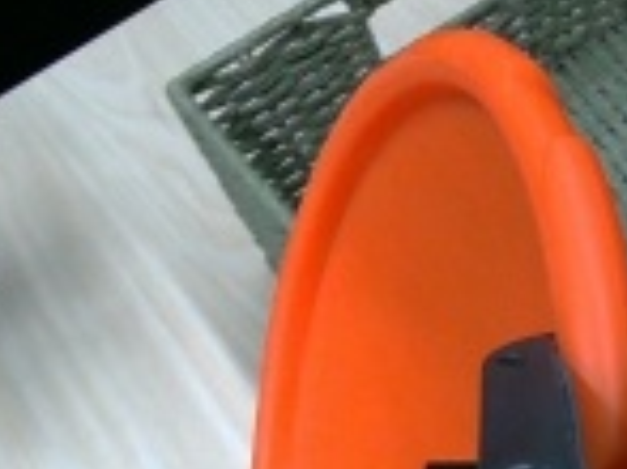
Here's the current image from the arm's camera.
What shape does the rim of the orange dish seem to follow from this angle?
A long oval curve
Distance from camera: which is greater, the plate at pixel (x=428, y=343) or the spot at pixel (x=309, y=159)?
The spot at pixel (x=309, y=159)
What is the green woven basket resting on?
A pale wood-grain surface
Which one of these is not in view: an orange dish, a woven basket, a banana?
Banana
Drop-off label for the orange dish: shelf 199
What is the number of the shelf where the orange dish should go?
199
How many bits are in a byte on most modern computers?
Eight bits
